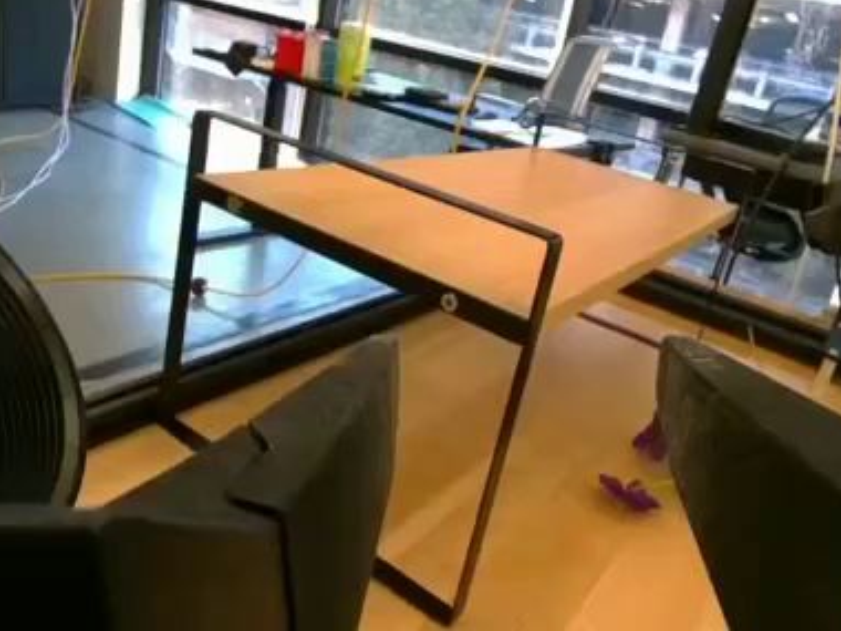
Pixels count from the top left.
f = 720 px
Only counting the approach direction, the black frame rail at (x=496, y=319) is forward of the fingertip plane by 14.6cm.
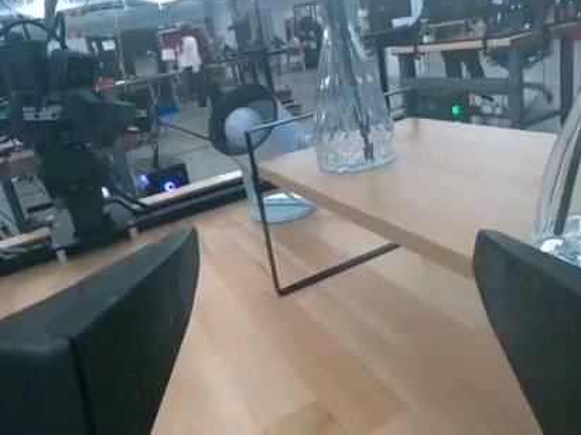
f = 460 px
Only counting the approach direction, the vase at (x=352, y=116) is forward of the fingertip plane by 26.2cm.
